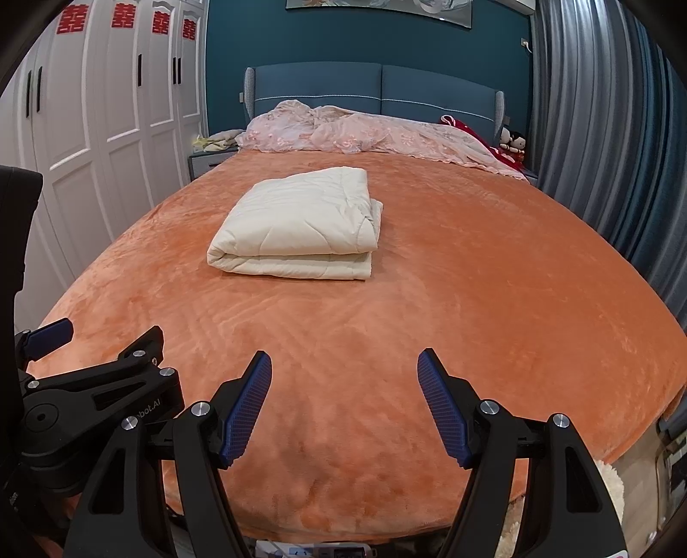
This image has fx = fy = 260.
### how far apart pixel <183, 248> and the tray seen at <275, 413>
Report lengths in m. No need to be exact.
No tray visible

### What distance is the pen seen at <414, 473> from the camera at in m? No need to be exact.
Not in frame

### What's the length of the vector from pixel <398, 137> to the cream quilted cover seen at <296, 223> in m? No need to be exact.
1.29

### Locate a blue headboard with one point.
<378, 89>

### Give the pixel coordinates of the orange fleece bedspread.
<472, 279>

